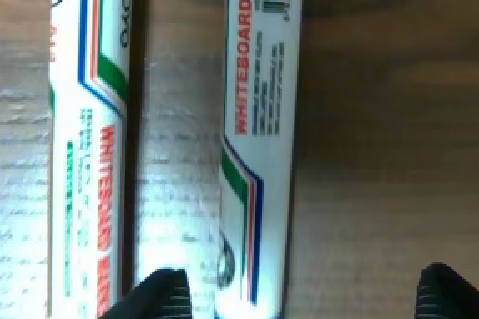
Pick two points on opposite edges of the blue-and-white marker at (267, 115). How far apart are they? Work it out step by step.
True size ≈ 1.4 cm
Edge pixels: (224, 114), (294, 116)
Apparent size = √((294 - 224)² + (116 - 114)²) = 70 px
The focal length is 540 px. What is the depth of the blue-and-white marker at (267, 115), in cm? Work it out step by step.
Depth = focal length · true size / apparent size = 540 · 1.4 / 70 = 10.8 cm
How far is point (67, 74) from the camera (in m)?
0.10
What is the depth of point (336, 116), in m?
0.12
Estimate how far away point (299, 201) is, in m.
0.13
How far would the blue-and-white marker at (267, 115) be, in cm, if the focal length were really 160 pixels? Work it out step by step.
Depth = focal length · true size / apparent size = 160 · 1.4 / 70 = 3.2 cm
